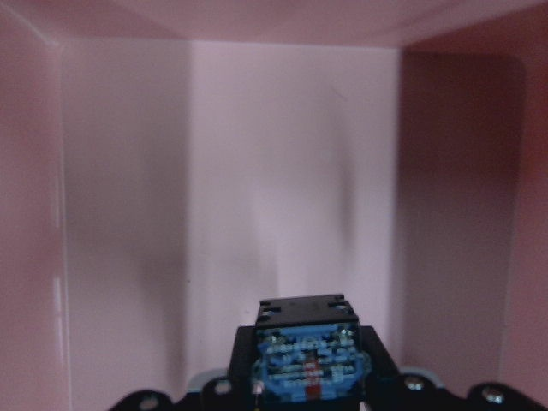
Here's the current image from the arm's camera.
Input: Tell me the distance from the camera to pixel <85, 267>. (in inches) A rough figure will do.
Output: 8 inches
Input: When you look at this picture and think about how far things are from the camera, which would you say is nearer, pixel <62, 14> or pixel <187, 372>?
Output: pixel <62, 14>
Input: From this vantage point, how far off is pixel <254, 287>? (in inches) A rough figure will do.
Output: 8 inches
Input: Please give distance of pixel <480, 368> from pixel <187, 372>. (in inches) A rough figure will do.
Output: 6 inches
Input: How long would a straight line from pixel <416, 202> to pixel <62, 14> be? (in inches) A rough figure will do.
Output: 7 inches
Input: How far away does pixel <362, 249> sit from the point where this was shot? (in inches) A rough figure will do.
Output: 8 inches
Input: Depth to pixel <480, 368>, please. (in inches) A rough figure will do.
Output: 8 inches
